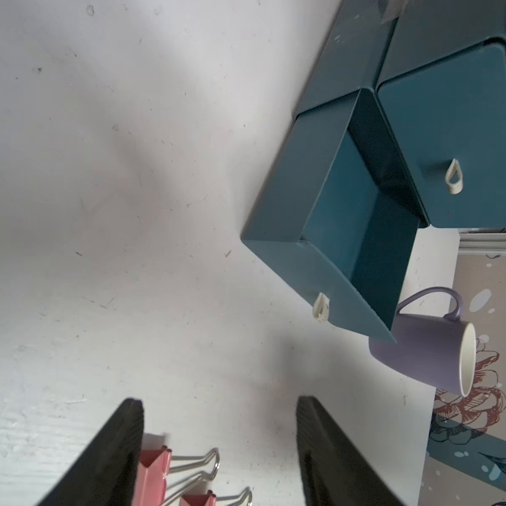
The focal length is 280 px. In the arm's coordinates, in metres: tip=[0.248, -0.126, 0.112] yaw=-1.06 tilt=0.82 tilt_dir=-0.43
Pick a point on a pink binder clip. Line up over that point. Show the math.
Pink binder clip: at (153, 464)
Spot straight below the gripper: (110, 332)
Offset right in the image ≈ 0.023 m
Offset up in the image ≈ -0.083 m
Image right, in the arm's axes = (cos(yaw), sin(yaw)) = (cos(-1.06), sin(-1.06)) = (0.489, -0.872)
Image up, in the arm's axes = (-sin(yaw), cos(yaw)) = (0.872, 0.489)
Move = offset right × image right + offset up × image up = 0.023 × (0.489, -0.872) + (-0.083) × (0.872, 0.489) = (-0.061, -0.061) m
Goal = tip + move = (0.248, -0.126) + (-0.061, -0.061) = (0.187, -0.187) m
Length of the move = √((-0.061)² + (-0.061)²) = 0.086 m
Lined up before the move (within 0.02 m)? 0.086 ≥ 0.02, so no
